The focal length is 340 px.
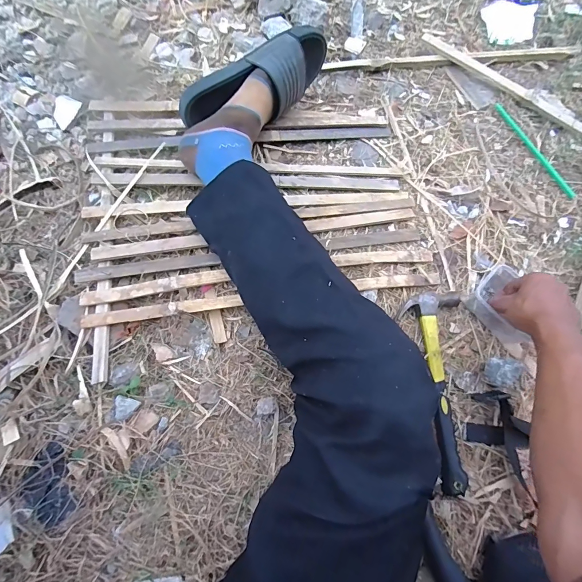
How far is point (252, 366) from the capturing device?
47.1cm

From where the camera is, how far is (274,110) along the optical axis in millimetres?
540

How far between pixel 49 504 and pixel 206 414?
217 millimetres

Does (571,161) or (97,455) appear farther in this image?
(571,161)

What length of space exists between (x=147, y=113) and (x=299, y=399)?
0.559 m

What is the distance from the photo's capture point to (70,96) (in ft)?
1.943

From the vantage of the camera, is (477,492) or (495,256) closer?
(477,492)

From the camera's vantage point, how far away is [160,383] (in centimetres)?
46.5

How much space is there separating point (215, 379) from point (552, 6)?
3.251 ft

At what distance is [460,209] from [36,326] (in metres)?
0.671

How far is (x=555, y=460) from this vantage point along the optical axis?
275mm

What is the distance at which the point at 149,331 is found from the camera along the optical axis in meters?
0.480

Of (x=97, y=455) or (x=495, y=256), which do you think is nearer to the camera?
(x=97, y=455)

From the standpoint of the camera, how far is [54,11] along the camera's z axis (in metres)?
0.637

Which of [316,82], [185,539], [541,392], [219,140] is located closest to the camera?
[541,392]

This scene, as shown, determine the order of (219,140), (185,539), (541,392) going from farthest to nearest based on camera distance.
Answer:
(219,140) > (185,539) > (541,392)

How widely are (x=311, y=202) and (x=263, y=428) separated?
1.142 ft

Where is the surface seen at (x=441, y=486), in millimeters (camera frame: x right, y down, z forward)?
(200, 260, 455)

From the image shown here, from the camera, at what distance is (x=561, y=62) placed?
2.151 feet

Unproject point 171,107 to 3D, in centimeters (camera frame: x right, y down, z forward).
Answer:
(-21.2, -32.5, 59.2)

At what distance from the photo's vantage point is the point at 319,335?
36.0cm

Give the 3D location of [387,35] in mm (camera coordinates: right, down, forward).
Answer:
(195, -517, 679)

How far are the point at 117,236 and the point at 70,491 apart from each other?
34.8 cm
